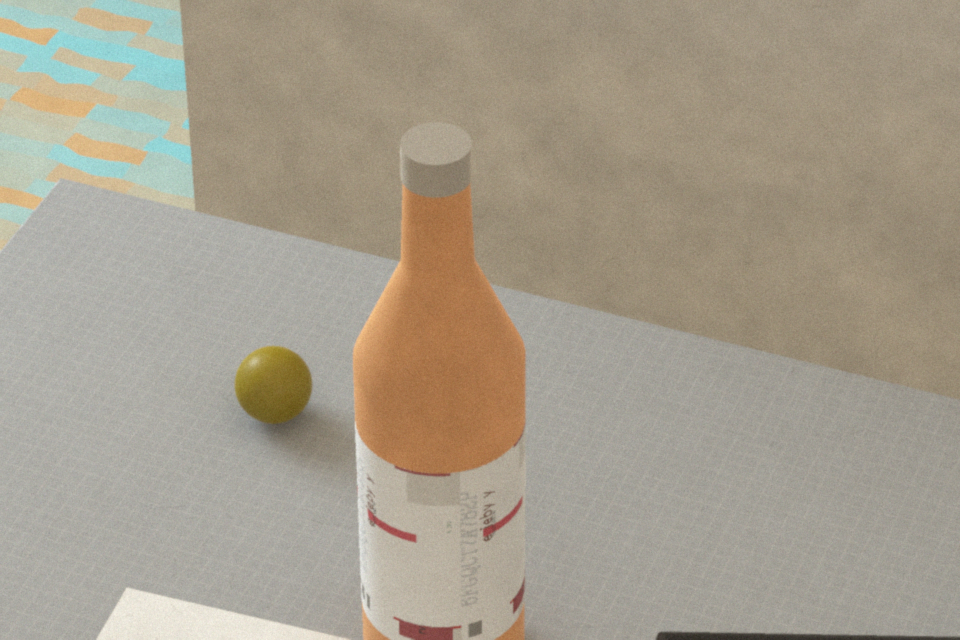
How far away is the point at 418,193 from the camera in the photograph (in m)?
1.406

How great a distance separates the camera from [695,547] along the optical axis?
5.427 feet

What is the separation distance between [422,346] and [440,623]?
154mm

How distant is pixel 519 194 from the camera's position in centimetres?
200.8

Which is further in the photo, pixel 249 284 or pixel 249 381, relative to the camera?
pixel 249 284

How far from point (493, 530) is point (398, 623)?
71 millimetres

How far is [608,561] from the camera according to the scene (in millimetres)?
1647

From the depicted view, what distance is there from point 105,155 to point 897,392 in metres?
1.604

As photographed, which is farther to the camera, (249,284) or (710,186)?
(710,186)

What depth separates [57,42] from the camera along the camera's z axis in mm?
3375

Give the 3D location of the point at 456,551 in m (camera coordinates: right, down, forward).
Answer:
(-0.010, 0.103, 1.503)

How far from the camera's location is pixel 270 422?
5.626 ft

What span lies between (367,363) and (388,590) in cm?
12.4

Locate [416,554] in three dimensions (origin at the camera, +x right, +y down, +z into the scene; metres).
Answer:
(-0.028, 0.105, 1.505)

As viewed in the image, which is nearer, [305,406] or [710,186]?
[305,406]

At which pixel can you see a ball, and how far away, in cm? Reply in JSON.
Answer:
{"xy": [273, 384], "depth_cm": 170.0}

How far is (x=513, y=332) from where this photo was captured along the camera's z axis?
147.1 centimetres

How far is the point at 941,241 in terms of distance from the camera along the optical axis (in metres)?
1.909
